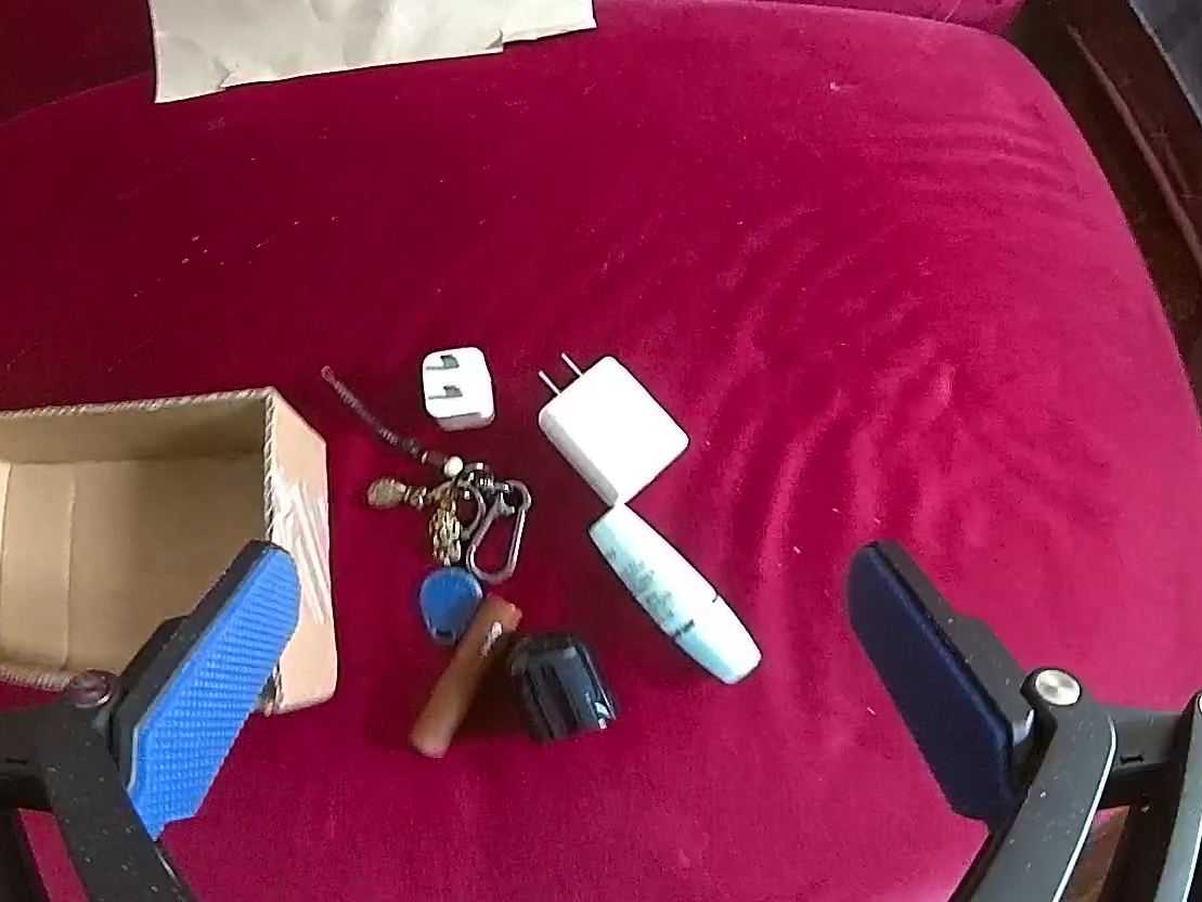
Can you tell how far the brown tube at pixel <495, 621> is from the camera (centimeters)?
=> 24.9
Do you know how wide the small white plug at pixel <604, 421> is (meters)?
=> 0.052
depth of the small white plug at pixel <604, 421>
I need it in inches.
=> 10.6
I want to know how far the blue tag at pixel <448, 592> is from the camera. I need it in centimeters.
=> 26.3
